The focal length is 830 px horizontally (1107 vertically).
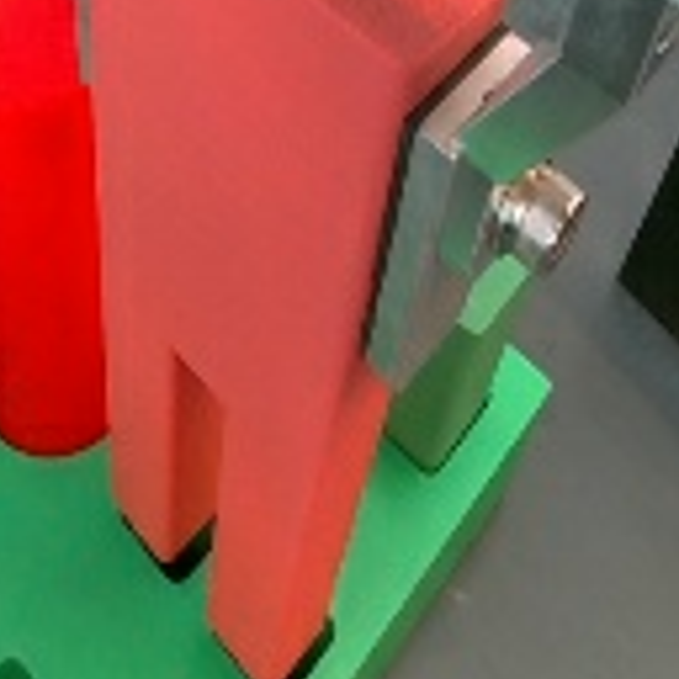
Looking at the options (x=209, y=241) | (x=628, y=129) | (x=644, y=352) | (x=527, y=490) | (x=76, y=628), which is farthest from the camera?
(x=628, y=129)

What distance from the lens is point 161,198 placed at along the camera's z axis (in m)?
0.15

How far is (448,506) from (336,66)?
17.3cm

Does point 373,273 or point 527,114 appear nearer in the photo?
point 527,114

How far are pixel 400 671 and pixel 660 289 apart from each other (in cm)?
18.5

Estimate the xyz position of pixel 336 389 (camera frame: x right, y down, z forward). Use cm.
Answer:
(-0.1, 0.6, 14.0)

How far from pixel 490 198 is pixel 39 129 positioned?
11.4cm

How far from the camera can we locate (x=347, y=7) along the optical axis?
107 mm

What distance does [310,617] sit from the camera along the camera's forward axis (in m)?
0.21

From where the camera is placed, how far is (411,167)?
0.365 feet

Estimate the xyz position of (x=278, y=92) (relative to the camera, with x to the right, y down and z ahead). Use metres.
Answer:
(-0.009, -0.026, 0.119)

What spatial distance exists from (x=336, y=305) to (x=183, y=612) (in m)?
0.13

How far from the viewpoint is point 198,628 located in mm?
230

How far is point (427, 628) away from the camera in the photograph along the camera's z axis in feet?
0.98

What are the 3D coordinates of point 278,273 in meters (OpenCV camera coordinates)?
(-0.010, -0.008, 0.136)

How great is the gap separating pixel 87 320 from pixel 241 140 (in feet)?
0.37

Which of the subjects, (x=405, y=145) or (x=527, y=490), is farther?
(x=527, y=490)

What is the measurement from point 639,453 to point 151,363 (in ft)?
0.78

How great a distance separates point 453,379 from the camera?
0.807 feet

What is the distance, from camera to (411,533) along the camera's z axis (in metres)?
0.26

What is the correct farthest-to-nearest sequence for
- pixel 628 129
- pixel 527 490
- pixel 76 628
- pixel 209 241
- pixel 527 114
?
pixel 628 129, pixel 527 490, pixel 76 628, pixel 209 241, pixel 527 114

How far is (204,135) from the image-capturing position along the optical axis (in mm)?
133
